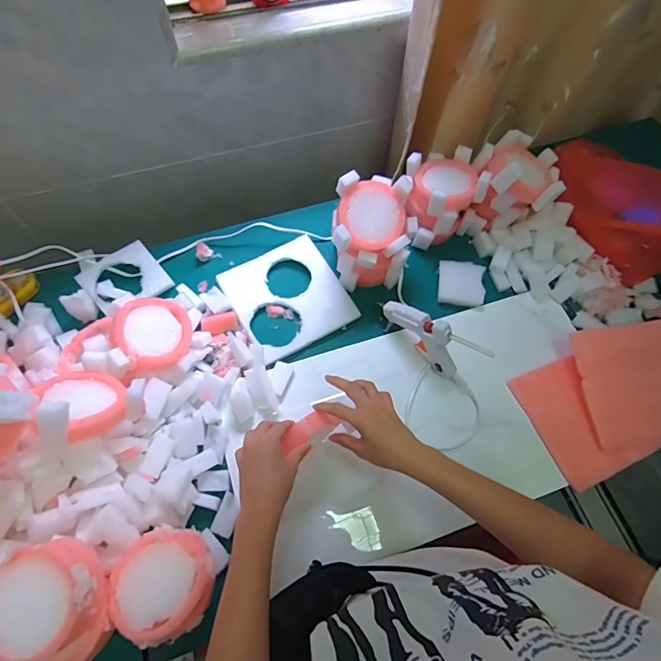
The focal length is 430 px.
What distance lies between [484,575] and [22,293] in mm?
741

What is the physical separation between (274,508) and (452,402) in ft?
1.121

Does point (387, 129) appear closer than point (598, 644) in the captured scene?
No

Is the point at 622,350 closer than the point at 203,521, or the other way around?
the point at 203,521

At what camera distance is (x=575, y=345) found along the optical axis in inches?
25.65

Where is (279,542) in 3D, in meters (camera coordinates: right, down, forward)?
(-0.066, 0.278, 0.563)

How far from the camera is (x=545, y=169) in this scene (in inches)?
27.36

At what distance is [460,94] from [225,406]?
61.2cm

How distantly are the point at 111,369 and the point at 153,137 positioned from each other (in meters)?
0.424

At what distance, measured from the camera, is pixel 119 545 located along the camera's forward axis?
49.1 cm

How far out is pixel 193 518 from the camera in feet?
1.883

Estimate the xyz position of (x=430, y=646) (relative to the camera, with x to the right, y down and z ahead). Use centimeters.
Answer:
(7.4, 23.3, 31.6)

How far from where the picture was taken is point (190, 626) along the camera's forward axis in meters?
0.468

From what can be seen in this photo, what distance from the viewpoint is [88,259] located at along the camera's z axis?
2.319 feet

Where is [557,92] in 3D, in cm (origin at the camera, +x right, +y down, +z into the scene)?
(42.0, -44.1, 79.5)

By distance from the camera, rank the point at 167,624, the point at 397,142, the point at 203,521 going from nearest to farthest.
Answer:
1. the point at 167,624
2. the point at 203,521
3. the point at 397,142

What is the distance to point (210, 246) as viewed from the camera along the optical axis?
29.30 inches

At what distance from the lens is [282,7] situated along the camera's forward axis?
0.670m

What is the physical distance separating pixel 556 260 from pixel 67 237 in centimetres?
90.8

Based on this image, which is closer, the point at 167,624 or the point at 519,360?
the point at 167,624

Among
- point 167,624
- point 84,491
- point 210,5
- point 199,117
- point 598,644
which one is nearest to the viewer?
point 598,644

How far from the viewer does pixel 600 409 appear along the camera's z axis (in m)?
0.638

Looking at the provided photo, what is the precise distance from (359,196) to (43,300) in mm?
527
